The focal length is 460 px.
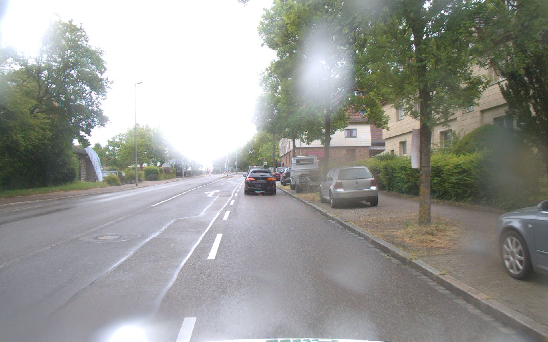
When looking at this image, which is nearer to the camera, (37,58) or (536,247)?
(536,247)

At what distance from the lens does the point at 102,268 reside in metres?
7.09

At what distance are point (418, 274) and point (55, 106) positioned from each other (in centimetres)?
3361

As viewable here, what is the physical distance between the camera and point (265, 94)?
35.4 meters

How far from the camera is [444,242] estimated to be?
889cm

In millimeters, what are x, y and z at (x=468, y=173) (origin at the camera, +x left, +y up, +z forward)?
(-6043, -166, 14684)

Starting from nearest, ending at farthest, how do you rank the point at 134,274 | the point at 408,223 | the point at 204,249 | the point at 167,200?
the point at 134,274, the point at 204,249, the point at 408,223, the point at 167,200

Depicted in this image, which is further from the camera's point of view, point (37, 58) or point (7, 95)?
point (37, 58)

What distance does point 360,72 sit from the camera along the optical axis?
19795 millimetres

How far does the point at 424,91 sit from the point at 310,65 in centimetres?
1064

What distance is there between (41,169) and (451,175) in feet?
112

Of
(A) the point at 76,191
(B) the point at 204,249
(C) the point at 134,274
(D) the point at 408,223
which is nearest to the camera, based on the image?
(C) the point at 134,274

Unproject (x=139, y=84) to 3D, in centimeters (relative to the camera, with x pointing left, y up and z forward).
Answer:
(1447, 827, 4785)

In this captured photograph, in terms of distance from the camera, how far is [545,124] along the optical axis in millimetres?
13045

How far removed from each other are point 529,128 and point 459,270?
8.65 m

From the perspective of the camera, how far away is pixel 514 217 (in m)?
6.04

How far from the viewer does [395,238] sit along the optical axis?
9.59m

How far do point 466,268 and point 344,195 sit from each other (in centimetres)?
969

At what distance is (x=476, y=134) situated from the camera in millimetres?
17374

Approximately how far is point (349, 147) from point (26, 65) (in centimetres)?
3801

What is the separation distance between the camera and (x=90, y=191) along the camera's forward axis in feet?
124

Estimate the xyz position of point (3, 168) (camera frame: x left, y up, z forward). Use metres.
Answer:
(22.16, -0.05, 37.13)

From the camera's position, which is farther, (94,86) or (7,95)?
(94,86)
